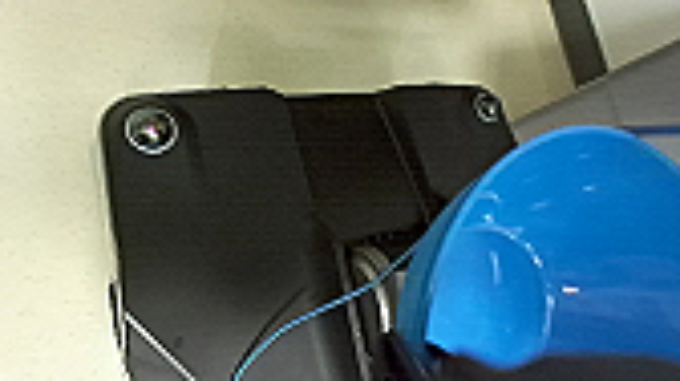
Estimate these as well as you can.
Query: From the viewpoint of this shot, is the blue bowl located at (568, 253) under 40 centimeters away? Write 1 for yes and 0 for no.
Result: 1
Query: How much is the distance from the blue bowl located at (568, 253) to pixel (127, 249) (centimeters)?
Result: roughly 40.2 centimeters
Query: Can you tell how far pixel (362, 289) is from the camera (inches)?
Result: roughly 15.1 inches
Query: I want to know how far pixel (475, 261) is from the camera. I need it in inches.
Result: roughly 7.4 inches
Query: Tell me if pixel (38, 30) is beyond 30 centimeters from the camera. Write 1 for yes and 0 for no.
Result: 1
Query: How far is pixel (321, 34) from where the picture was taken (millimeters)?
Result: roughly 906 millimeters
